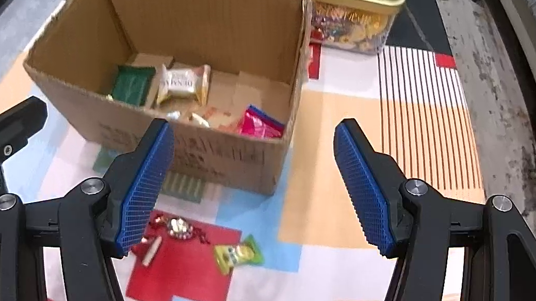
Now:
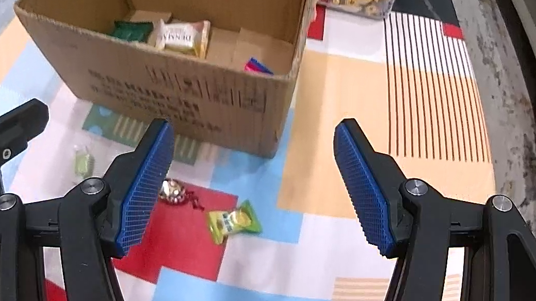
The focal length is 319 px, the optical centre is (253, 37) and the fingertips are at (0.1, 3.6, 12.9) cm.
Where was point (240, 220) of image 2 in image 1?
[244, 253]
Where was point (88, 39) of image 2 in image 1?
[99, 102]
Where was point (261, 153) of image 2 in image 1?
[262, 192]
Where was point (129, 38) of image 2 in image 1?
[133, 85]
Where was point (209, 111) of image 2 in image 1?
[212, 161]
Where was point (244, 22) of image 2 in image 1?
[243, 66]
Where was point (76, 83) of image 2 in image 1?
[85, 129]
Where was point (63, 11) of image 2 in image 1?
[69, 63]
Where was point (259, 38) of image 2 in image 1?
[258, 81]
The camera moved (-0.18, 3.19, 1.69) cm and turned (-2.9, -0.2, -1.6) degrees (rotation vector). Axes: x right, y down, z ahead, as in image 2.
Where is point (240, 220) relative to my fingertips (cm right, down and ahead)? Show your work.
Match in image 1: (244, 253)
Lens distortion: too large to triangulate
Estimated depth ≈ 23.8 cm
Right of the camera ≈ -1.2 cm
Down from the camera ≈ 15.5 cm
Offset = (right, down, depth) − fingertips = (-1.2, 15.5, 23.8) − (0.1, 3.6, 12.9) = (-1.3, 11.9, 10.9) cm
If I closed now, would that point be between the fingertips? no
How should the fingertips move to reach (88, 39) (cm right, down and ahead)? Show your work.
Match in image 1: (99, 102)
Lens distortion: too large to triangulate
Estimated depth ≈ 19.6 cm
Right of the camera ≈ -11.2 cm
Down from the camera ≈ 0.1 cm
Offset = (right, down, depth) − fingertips = (-11.2, 0.1, 19.6) − (0.1, 3.6, 12.9) = (-11.3, -3.5, 6.7) cm
If I closed now, would that point be between the fingertips? no
